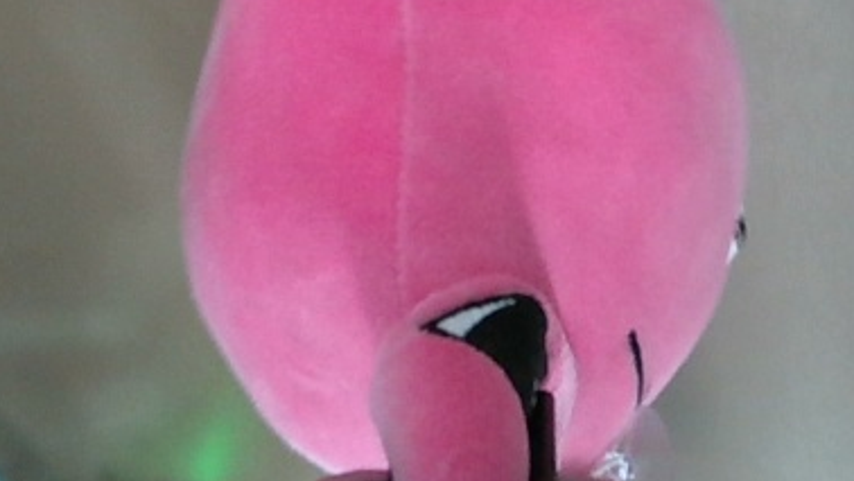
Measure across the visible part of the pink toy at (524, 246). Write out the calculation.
True size ≈ 12.3 cm
Edges: (187, 163), (717, 295)
Size in the image = √((717 - 187)² + (295 - 163)²) = 546 px
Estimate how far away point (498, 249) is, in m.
0.160
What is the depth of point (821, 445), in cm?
77.4
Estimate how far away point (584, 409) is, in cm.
16.5
